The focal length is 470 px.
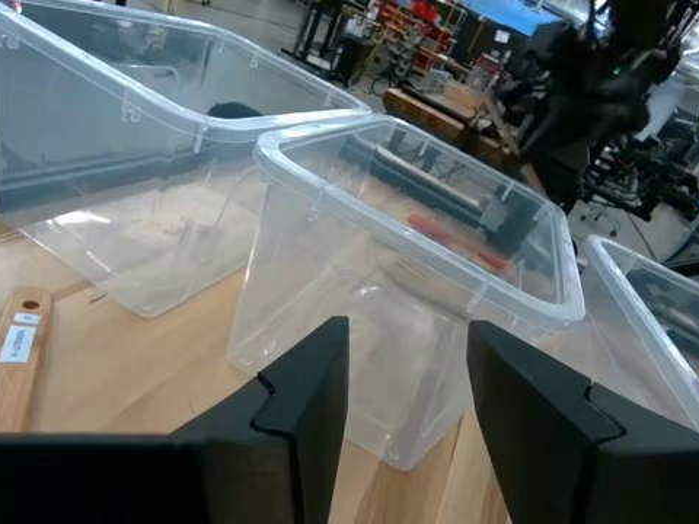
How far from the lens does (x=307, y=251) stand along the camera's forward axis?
239 millimetres

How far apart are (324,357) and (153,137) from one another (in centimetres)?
21.6

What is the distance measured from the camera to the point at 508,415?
0.269ft

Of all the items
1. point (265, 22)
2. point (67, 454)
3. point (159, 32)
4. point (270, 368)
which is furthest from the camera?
point (265, 22)

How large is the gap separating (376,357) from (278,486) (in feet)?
0.668

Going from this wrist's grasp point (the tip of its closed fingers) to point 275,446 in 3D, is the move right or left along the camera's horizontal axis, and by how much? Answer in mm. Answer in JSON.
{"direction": "left", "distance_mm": 23}

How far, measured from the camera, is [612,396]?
0.220 feet

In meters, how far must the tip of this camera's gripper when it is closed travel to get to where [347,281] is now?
0.129

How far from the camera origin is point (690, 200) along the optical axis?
9.675 ft

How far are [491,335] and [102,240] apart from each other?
0.972ft

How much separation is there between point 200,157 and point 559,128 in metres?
0.379

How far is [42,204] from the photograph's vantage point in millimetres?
327

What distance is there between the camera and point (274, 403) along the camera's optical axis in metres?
0.066

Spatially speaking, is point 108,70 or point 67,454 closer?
point 67,454

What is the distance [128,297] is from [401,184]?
254 millimetres

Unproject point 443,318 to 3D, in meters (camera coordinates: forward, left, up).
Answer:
(0.220, -0.044, -0.026)

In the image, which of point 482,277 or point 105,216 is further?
point 105,216

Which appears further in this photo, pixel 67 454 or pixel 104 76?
pixel 104 76

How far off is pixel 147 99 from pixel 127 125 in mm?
35

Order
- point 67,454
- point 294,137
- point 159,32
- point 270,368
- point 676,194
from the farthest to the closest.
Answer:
point 676,194 → point 159,32 → point 294,137 → point 270,368 → point 67,454

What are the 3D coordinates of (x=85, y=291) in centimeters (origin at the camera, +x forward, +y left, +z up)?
(33.1, 18.2, -2.1)

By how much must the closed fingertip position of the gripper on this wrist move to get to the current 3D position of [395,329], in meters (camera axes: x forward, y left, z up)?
(0.128, -0.009, -0.014)

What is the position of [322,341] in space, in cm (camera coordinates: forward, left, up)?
(9.1, 0.5, -1.5)

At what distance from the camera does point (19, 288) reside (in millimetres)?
304

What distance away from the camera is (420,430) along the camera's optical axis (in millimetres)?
262

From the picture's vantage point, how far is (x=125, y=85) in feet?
0.765

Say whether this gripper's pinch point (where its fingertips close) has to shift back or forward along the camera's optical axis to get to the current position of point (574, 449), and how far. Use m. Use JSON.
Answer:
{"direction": "back", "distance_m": 0.048}
